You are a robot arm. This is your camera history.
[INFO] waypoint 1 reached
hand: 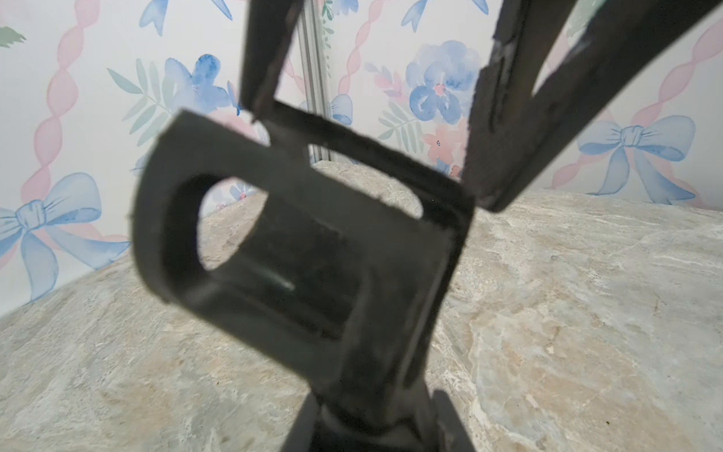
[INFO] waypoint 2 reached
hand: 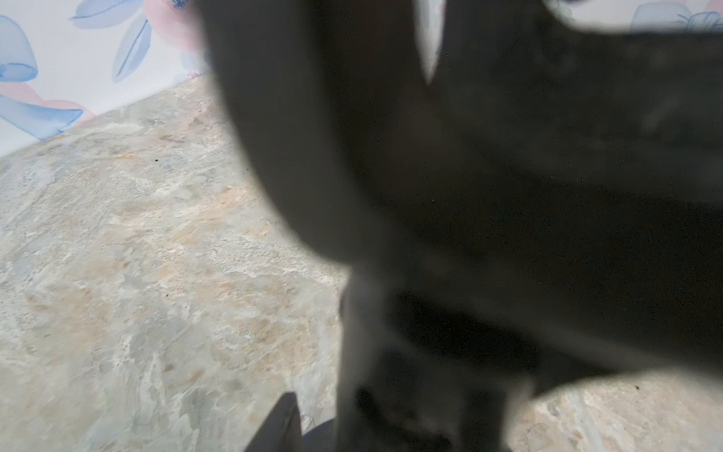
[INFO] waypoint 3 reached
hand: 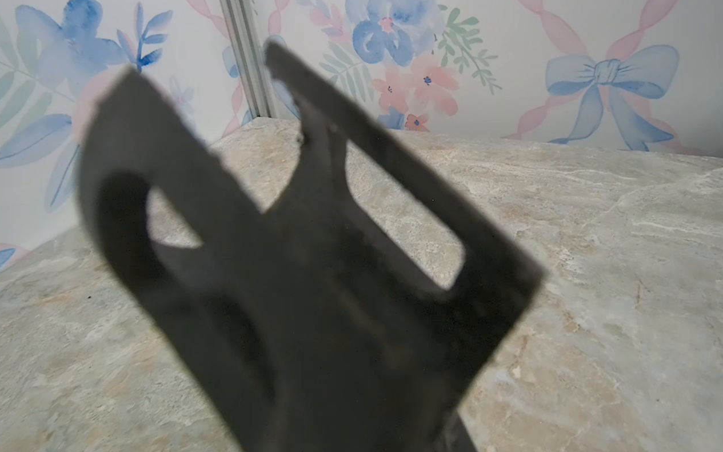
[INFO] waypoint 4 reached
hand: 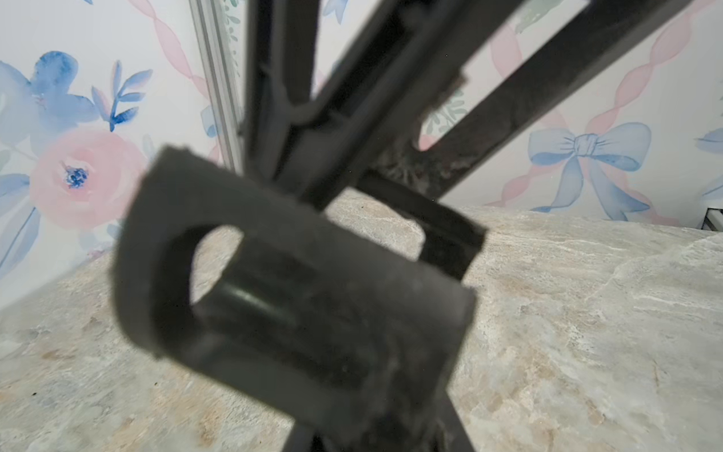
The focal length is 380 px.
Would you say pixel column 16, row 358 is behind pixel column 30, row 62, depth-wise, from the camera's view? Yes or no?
no
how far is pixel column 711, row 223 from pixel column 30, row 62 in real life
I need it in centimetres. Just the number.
81.0
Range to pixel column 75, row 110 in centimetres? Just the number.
47.0
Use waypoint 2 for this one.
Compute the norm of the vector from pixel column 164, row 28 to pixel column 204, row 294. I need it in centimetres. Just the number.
40.2
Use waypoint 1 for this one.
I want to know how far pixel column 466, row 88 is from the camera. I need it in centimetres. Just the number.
62.2
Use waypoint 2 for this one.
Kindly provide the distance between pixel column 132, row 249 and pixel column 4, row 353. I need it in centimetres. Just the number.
8.4
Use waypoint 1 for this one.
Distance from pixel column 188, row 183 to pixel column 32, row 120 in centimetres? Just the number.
52.3
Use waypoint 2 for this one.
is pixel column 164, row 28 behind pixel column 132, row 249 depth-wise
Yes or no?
yes
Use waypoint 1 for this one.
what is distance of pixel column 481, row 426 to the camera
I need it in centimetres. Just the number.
26.0
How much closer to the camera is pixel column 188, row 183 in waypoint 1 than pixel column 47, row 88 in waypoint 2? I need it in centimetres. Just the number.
36.1
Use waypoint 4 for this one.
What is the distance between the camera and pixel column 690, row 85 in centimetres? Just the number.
40.6
